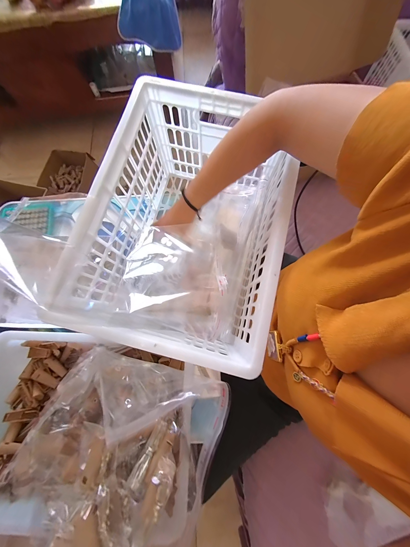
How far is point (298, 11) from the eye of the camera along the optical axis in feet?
2.37

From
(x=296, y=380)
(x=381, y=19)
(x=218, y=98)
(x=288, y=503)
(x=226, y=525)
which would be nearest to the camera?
(x=296, y=380)

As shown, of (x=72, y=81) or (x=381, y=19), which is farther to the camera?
(x=72, y=81)

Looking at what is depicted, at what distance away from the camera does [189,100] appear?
34.9cm

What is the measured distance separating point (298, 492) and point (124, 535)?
1.461ft

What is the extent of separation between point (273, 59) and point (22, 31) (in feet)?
3.71

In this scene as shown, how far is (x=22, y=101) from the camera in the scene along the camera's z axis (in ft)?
3.60

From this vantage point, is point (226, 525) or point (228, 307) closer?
point (228, 307)

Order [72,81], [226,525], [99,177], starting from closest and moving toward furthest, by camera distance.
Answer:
[99,177]
[226,525]
[72,81]

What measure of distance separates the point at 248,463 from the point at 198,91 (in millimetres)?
809

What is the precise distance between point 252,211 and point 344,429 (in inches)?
16.63

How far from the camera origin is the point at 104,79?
105.9 cm

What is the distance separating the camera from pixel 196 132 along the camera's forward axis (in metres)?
0.40

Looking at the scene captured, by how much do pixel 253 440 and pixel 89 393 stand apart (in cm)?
36.8

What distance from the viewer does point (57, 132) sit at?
49.81 inches

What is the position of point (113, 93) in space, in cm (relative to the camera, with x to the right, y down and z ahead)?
(-52.8, -103.5, 112.3)

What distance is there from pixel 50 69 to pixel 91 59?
0.22 meters

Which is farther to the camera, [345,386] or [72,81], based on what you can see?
[72,81]

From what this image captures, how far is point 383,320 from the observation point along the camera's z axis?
0.16 m

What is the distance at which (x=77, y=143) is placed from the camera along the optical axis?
1.30m

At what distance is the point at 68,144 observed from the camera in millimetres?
1300

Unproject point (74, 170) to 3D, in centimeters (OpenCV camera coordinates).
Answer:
(-76.8, -60.3, 114.6)

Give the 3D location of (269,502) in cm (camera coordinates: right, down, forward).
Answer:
(14.8, 53.0, 45.2)
